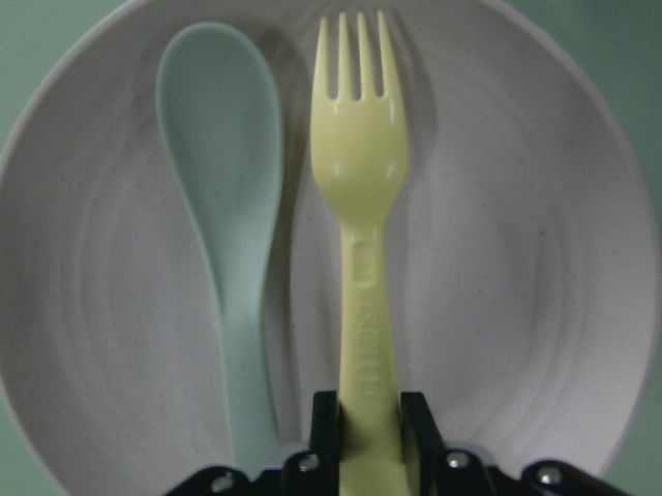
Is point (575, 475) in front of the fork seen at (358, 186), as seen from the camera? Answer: yes
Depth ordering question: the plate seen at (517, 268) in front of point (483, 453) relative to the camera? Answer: no
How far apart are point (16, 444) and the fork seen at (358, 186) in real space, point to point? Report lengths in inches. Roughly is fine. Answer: 6 inches
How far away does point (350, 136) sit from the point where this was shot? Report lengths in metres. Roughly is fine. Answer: 0.14 metres
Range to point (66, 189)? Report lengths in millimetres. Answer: 153 millimetres
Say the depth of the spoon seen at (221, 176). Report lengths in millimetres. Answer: 152 millimetres
